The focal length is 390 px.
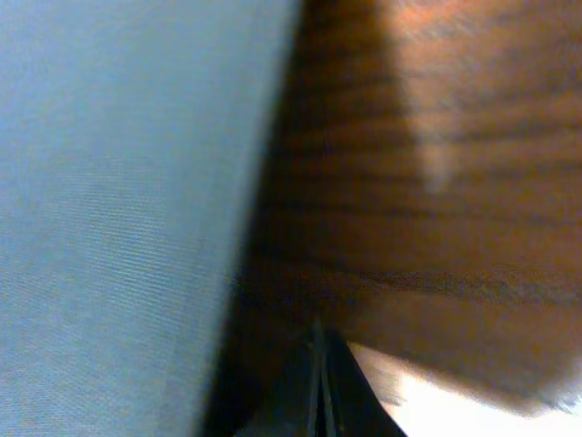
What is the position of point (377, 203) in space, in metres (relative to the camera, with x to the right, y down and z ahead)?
(0.020, -0.003, 0.090)

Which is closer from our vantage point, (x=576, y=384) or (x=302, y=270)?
(x=576, y=384)

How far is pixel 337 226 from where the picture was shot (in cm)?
9.7

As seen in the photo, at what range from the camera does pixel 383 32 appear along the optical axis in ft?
0.27

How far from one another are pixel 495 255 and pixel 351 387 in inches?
1.52

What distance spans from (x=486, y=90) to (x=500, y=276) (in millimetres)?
36

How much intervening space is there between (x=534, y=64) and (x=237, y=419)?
0.13 m

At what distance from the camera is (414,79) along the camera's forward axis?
7.9 cm

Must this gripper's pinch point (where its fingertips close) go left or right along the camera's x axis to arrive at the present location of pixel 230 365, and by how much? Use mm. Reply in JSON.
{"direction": "left", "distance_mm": 26}

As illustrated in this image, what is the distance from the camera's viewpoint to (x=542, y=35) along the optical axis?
0.211ft

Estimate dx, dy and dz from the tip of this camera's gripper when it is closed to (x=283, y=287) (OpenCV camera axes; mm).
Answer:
(-8, -15, 18)

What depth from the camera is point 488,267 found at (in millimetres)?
77

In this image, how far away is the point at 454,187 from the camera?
0.257ft

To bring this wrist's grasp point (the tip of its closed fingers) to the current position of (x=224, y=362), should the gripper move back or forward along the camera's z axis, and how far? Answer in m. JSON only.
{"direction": "forward", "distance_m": 0.039}

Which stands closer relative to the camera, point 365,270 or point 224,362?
point 365,270

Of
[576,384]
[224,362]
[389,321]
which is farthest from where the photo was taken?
[224,362]

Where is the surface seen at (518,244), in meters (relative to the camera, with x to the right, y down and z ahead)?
(0.044, 0.005, 0.073)

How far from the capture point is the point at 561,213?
0.07 metres

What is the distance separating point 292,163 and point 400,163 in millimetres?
29

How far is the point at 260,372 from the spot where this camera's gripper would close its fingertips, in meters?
0.04

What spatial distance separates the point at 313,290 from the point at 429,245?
0.04m

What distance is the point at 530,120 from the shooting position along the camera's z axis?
0.222ft

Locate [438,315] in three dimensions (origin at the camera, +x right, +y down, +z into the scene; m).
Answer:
(0.033, 0.022, 0.086)

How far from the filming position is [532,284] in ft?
0.24

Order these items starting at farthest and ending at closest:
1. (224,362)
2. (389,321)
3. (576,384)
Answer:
1. (224,362)
2. (389,321)
3. (576,384)

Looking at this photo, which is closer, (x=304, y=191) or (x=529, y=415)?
(x=529, y=415)
